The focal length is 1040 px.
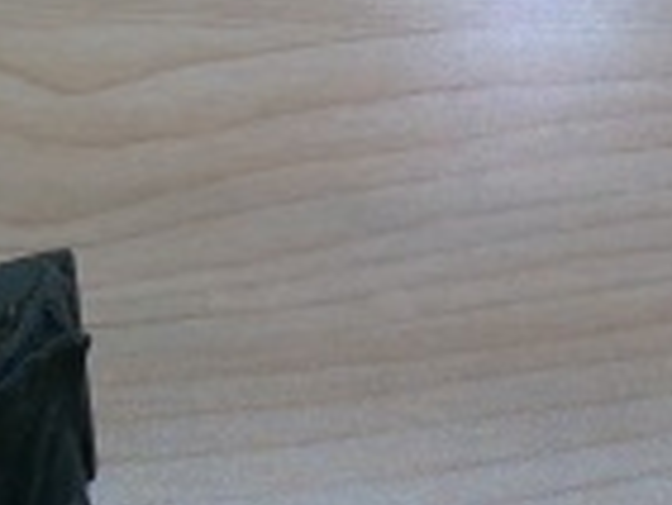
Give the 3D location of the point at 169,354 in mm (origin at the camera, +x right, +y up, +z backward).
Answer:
(-20, -13, -128)

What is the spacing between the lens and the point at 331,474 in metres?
0.119

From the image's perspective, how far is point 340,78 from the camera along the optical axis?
160 millimetres

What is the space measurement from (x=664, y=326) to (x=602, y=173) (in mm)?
27

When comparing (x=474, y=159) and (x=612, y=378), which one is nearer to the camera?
(x=612, y=378)

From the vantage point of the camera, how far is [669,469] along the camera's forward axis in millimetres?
121

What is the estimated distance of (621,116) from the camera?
0.516ft

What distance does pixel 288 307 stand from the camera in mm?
133

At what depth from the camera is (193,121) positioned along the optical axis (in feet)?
0.500

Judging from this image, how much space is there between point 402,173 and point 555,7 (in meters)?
0.048

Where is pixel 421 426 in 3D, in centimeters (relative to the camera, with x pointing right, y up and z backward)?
(1.1, -2.1, -12.3)

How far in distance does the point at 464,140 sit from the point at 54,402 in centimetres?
8.5

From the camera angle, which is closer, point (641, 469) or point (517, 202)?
point (641, 469)

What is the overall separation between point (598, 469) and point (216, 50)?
8.6cm

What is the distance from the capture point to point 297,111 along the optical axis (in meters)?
0.155

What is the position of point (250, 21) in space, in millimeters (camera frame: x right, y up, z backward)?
(-13, 36, -167)

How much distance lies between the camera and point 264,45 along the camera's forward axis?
163 millimetres

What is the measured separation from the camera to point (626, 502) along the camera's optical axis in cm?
11.8
